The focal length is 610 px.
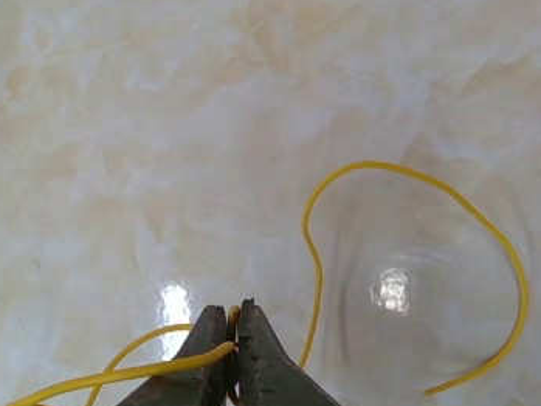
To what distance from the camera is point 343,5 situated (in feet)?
0.716

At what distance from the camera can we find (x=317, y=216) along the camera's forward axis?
0.688 feet

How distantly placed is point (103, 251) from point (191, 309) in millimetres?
46

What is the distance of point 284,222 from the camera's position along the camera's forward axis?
0.214 metres

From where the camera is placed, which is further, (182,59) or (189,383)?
(182,59)

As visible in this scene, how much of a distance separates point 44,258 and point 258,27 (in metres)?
0.128

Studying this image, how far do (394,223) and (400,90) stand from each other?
4.5 cm

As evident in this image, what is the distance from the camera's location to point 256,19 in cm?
23.0

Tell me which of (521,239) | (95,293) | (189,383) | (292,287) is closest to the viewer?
(189,383)

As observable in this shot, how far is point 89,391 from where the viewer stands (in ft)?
0.763

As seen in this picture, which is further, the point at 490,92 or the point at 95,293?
the point at 95,293

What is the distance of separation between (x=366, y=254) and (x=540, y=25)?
0.089 meters

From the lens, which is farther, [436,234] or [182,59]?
[182,59]

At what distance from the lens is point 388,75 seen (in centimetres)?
20.8

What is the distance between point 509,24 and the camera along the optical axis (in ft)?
0.643

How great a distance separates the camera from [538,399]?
176mm

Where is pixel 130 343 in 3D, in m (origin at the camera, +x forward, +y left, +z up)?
(0.229, 0.054, -0.054)

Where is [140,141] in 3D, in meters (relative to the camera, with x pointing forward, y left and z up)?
(0.242, 0.052, 0.024)

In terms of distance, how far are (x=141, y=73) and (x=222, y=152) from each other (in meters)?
0.051

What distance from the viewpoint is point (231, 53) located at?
9.14 inches

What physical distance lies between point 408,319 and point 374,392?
2.6cm

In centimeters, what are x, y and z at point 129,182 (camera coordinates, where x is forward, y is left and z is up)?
(24.1, 5.6, 0.8)

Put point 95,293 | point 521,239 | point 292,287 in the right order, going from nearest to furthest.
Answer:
1. point 521,239
2. point 292,287
3. point 95,293
